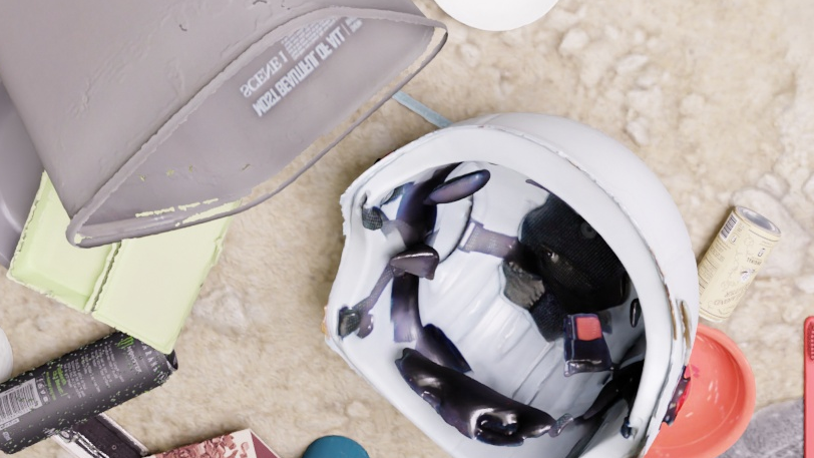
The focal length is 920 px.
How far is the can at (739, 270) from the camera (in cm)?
67.0
